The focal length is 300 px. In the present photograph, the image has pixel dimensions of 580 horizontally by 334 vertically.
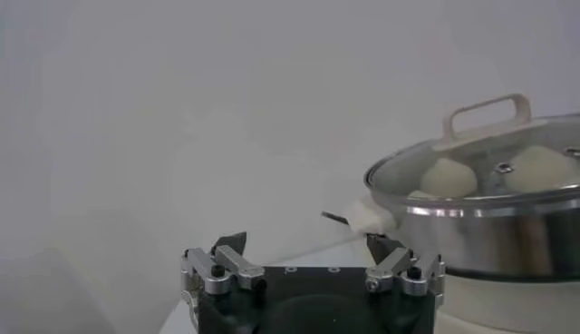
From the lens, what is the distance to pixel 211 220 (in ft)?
2.25

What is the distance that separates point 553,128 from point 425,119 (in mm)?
267

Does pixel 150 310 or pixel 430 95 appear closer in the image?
pixel 430 95

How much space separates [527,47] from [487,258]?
0.59m

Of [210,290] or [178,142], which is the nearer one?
[210,290]

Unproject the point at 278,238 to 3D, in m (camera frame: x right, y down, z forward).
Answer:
(-0.030, 0.161, 0.692)

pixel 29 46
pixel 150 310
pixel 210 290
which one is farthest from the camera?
pixel 150 310

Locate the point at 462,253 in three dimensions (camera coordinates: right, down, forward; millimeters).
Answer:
(141, 70, 244)

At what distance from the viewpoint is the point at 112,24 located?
0.60 metres

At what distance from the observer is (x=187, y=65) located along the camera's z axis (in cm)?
61.9

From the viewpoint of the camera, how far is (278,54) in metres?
0.61

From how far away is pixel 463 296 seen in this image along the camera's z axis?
260 mm

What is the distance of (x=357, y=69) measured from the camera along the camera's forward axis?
619mm

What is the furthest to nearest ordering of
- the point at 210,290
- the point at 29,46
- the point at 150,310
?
1. the point at 150,310
2. the point at 29,46
3. the point at 210,290

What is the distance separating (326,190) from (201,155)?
28.8 cm

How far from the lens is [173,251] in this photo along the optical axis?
2.292 ft

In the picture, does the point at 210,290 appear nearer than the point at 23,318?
Yes

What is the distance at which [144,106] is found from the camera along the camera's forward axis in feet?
2.08

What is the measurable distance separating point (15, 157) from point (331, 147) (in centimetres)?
70.2

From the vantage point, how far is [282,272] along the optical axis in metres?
0.17

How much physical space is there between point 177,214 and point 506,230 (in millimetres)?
630

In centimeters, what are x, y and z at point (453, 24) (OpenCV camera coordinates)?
(32.8, -29.0, 59.8)

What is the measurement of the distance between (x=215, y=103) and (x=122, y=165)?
0.831 ft
